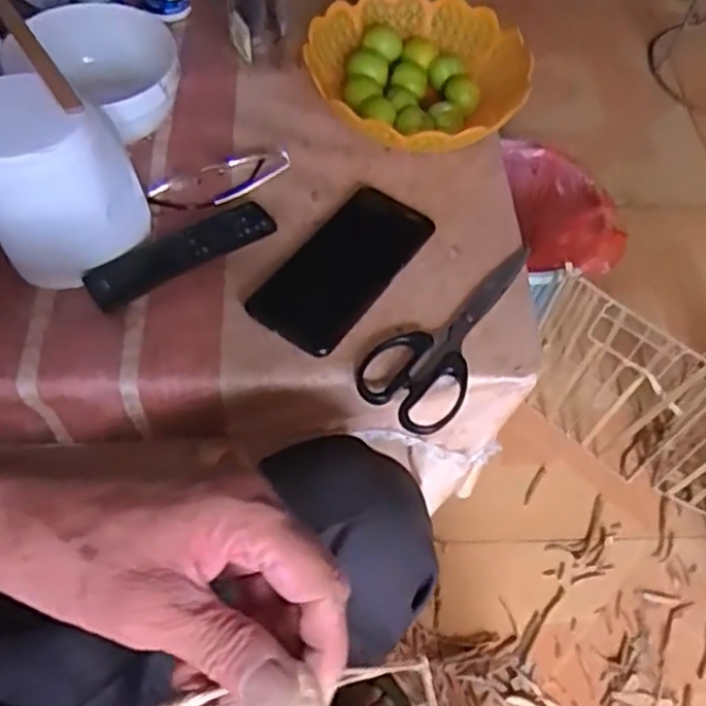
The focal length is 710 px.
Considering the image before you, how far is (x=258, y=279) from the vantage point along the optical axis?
553mm

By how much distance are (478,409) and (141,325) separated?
0.26 meters

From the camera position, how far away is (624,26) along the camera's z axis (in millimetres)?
1432

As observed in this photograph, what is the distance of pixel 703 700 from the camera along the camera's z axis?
806mm

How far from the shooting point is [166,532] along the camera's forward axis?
25.0 centimetres

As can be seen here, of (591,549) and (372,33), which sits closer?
(372,33)

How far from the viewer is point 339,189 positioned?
614mm

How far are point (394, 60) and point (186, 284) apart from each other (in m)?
0.30

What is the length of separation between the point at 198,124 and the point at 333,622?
507mm

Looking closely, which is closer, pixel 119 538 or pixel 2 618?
pixel 119 538

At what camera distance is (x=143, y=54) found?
0.63 m

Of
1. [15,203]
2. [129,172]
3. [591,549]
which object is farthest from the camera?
[591,549]

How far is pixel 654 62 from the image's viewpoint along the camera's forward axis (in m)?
1.38

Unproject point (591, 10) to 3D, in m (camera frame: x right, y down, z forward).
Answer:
(0.491, -0.706, 1.434)

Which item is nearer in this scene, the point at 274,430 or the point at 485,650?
the point at 274,430

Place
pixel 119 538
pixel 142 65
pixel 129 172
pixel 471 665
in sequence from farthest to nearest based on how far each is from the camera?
1. pixel 471 665
2. pixel 142 65
3. pixel 129 172
4. pixel 119 538

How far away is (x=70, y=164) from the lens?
0.45 m

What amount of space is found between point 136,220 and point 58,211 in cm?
6.5

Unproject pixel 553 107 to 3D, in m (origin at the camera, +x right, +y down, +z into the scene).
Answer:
(0.371, -0.453, 1.288)

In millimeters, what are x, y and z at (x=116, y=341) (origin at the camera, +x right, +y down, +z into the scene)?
(-171, -8, 523)

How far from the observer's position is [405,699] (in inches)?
30.57

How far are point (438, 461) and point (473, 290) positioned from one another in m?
0.15

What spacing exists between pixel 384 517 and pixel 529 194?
2.327ft
